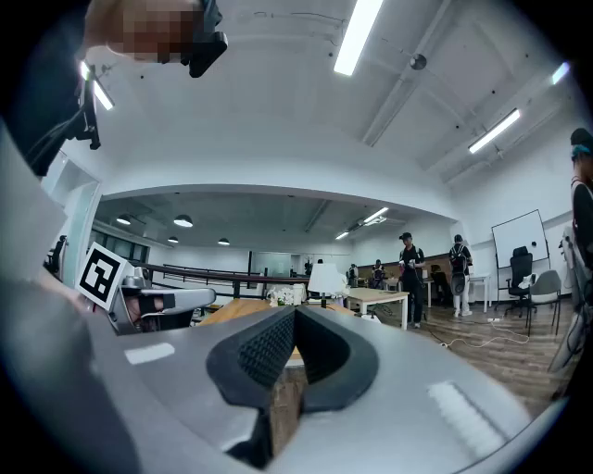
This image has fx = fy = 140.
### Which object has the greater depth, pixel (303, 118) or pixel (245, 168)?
Pixel (303, 118).

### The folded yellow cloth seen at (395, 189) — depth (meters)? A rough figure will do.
No folded yellow cloth in view, so I can't say.

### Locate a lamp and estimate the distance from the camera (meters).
(326, 279), 0.8 metres

